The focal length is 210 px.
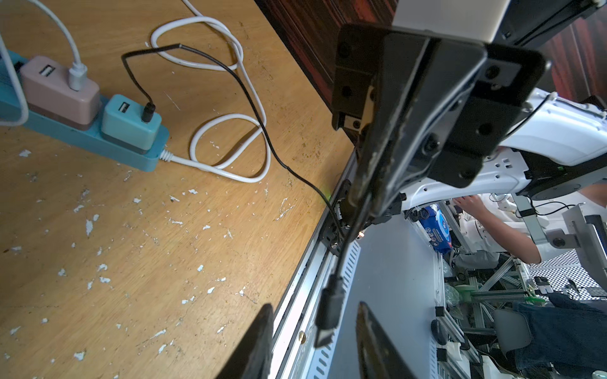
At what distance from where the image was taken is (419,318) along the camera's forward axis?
0.609m

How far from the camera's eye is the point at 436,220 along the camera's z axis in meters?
0.813

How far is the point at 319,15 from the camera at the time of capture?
0.561 m

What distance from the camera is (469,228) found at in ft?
4.005

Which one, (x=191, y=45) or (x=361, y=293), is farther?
(x=361, y=293)

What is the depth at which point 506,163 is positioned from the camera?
0.361 meters

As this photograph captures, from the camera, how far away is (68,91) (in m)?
0.175

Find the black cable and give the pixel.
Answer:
(309, 184)

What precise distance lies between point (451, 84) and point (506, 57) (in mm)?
39

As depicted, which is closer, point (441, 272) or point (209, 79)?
point (209, 79)

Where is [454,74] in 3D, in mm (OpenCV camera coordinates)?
(62, -48, 92)

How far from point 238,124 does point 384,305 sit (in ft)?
1.636

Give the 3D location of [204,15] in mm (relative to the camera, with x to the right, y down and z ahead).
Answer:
(-206, -320, 411)

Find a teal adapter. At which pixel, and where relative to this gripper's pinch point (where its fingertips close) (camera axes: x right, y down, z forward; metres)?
(129,123), offset (-0.170, -0.111, 0.103)

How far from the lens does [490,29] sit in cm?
10.2

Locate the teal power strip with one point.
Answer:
(75, 137)

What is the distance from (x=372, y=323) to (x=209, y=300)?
0.830 ft

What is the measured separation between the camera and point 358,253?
506 millimetres

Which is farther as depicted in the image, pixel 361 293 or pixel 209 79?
pixel 361 293

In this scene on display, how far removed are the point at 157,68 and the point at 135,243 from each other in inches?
9.46
